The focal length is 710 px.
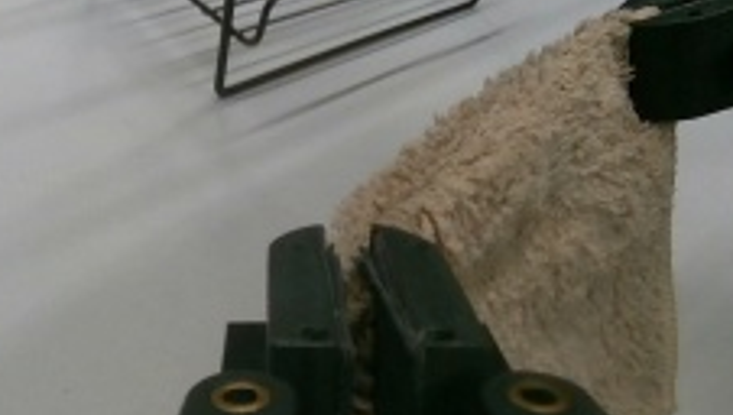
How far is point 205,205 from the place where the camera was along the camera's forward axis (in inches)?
10.48

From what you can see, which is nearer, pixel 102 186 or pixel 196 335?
pixel 196 335

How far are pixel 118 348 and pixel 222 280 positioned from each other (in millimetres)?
45

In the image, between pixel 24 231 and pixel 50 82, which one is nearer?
pixel 24 231

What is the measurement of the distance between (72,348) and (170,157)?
0.320 ft

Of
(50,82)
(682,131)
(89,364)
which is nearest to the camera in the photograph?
(89,364)

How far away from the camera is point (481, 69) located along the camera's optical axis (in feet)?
1.293

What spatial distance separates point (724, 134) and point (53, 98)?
34.4 cm

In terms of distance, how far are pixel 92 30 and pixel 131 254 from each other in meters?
0.139

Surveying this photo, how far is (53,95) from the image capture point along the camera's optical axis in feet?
0.939

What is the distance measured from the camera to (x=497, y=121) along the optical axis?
13.9 centimetres

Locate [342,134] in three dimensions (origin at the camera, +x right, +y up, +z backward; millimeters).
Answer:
(-12, 32, -321)

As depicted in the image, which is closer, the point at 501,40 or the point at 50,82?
the point at 50,82

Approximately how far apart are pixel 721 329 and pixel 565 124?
189 mm

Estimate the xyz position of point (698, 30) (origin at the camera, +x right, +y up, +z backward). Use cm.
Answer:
(6.9, 3.7, -15.9)

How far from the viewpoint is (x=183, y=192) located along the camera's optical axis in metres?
0.267

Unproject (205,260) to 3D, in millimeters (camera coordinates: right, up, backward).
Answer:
(-58, -19, -247)

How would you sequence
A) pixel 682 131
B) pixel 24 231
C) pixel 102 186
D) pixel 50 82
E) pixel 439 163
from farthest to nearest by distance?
pixel 682 131 → pixel 50 82 → pixel 102 186 → pixel 24 231 → pixel 439 163

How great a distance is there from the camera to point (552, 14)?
46.3 centimetres

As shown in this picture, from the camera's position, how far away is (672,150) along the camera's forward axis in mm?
177

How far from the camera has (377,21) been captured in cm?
40.0

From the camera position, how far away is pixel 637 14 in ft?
0.555

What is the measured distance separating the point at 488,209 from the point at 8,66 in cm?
25.0
